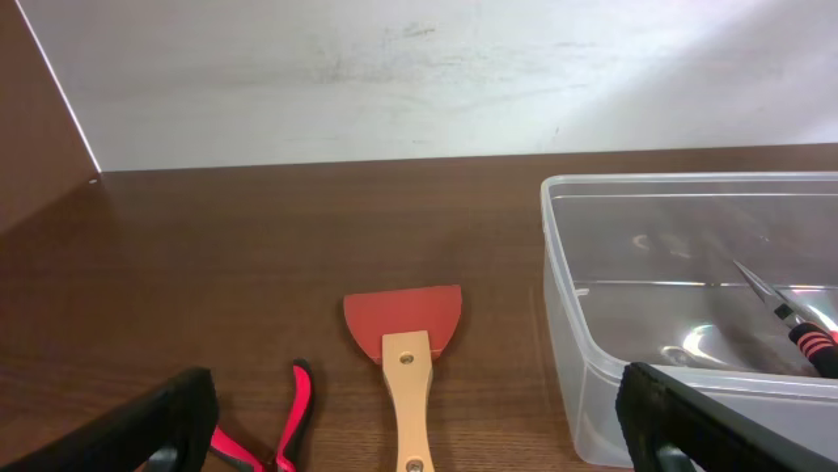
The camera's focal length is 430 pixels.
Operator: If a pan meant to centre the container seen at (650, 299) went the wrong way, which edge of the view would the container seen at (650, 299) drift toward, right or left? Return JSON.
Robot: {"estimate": "right"}
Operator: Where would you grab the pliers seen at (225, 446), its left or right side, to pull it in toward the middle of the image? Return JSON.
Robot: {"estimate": "right"}
